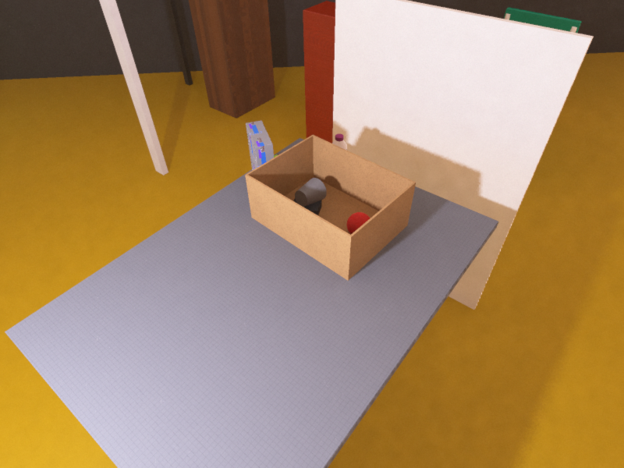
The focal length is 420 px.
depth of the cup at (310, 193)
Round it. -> ~1.3 m
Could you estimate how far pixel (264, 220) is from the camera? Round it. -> ~1.3 m
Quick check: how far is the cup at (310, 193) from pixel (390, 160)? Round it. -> ~0.6 m
